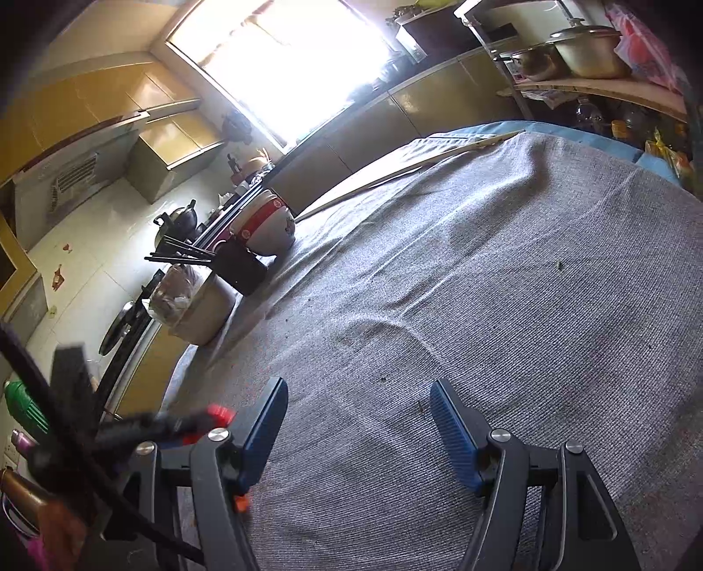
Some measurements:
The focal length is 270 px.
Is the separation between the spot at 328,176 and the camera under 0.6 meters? No.
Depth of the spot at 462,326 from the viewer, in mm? 145 millimeters.
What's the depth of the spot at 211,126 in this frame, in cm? 154 centimeters.
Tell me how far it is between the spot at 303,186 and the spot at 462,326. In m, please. 1.52 meters.
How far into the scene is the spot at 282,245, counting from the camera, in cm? 50 centimeters.
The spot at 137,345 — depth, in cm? 57 centimeters.
